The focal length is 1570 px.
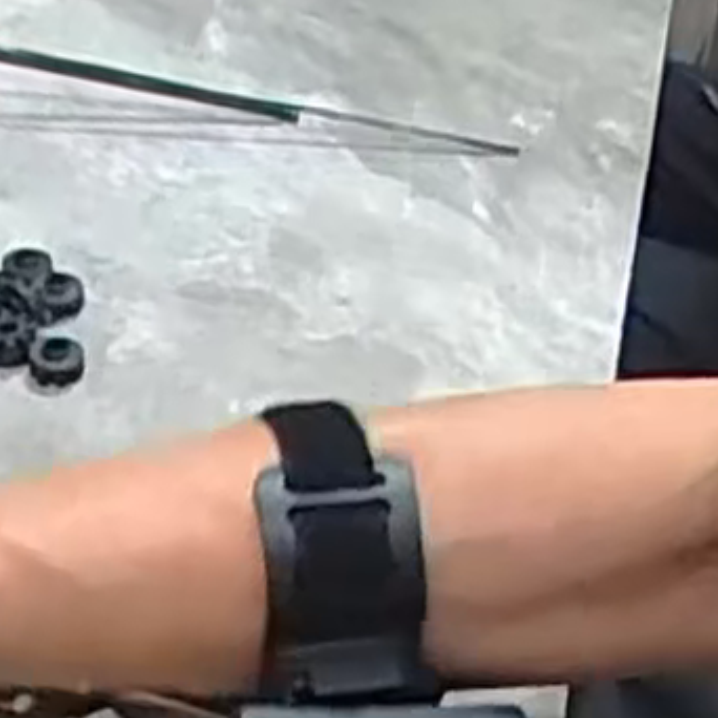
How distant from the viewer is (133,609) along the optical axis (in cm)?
34.2

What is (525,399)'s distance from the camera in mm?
370

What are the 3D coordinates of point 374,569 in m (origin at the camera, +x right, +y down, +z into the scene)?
(0.003, 0.047, 0.352)

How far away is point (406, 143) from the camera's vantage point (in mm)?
665

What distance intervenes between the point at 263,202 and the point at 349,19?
161 millimetres

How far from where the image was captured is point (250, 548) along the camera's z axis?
349 mm

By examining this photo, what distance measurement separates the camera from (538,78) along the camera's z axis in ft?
2.325

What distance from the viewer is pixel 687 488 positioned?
0.354 m

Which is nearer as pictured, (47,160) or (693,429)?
(693,429)

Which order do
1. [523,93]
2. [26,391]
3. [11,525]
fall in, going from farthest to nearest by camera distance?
[523,93], [26,391], [11,525]

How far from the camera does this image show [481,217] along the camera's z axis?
0.634m

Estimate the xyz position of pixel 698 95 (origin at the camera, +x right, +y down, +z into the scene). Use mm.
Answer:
(217, -170, 1036)

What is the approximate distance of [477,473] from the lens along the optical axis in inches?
14.09

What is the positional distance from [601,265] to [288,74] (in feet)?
0.574

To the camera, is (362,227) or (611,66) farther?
(611,66)

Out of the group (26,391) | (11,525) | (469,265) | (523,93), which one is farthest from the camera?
(523,93)

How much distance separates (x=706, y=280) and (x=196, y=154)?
1.063 ft

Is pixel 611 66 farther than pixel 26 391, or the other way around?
pixel 611 66

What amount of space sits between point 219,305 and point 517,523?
237 mm

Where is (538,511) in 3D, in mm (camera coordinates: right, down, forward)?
(40, 34, 356)

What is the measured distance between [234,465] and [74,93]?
35.9 centimetres

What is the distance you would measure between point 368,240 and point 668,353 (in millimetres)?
274

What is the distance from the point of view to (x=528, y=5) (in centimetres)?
77.8
